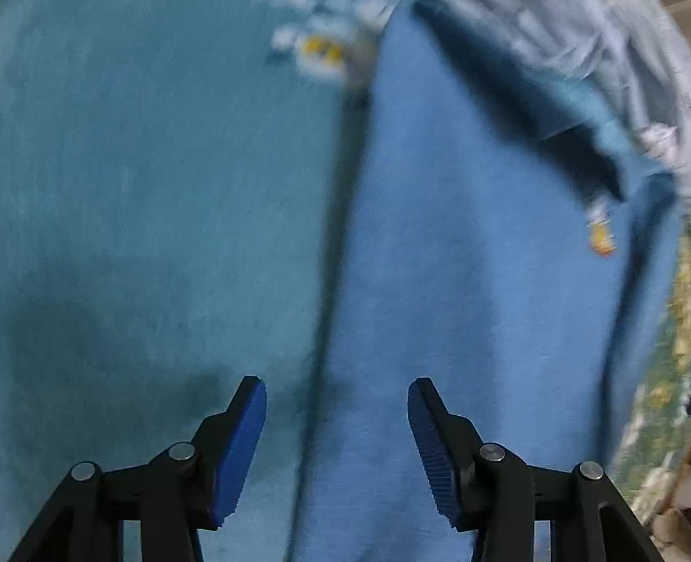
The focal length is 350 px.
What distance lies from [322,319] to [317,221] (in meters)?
0.043

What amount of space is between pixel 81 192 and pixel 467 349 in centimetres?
19.9

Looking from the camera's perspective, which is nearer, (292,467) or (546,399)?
(292,467)

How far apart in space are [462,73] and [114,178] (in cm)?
19.1

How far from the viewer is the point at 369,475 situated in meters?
0.159

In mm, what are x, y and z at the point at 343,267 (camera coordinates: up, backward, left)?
(6, -156, 1)

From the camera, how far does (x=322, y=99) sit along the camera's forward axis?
0.493 ft

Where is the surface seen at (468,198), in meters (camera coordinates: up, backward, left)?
(0.044, -0.174, -0.066)

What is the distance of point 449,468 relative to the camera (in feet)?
0.241

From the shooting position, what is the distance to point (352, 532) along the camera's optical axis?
0.517 feet

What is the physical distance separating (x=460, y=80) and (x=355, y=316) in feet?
0.485

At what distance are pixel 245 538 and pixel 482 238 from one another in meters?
0.204

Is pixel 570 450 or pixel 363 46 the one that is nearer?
pixel 363 46

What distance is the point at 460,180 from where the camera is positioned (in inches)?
6.81

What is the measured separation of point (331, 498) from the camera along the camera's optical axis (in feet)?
0.510

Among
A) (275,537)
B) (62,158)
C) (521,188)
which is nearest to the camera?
(62,158)

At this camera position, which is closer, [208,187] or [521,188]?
[208,187]

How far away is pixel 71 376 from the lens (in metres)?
0.112

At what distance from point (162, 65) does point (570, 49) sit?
0.279 metres

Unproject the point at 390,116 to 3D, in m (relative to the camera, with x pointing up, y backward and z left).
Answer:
(0.081, -0.158, -0.022)

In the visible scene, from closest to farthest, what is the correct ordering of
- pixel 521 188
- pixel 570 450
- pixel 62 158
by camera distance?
pixel 62 158
pixel 521 188
pixel 570 450

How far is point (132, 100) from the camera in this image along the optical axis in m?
0.118

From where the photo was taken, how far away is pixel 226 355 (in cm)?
13.9
